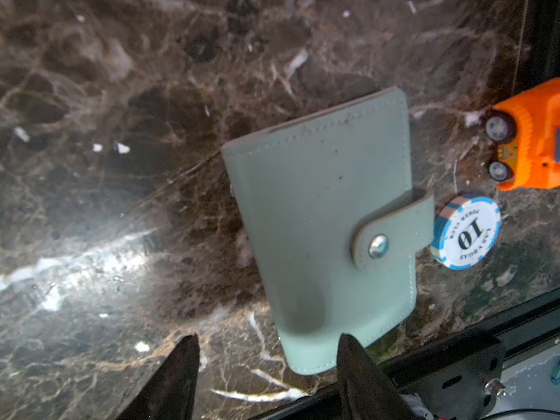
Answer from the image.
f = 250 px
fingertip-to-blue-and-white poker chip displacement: right 10.8 cm; up 1.6 cm; forward 5.0 cm
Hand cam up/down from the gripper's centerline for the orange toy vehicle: up
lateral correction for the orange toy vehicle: right
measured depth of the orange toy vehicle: 10.5 cm
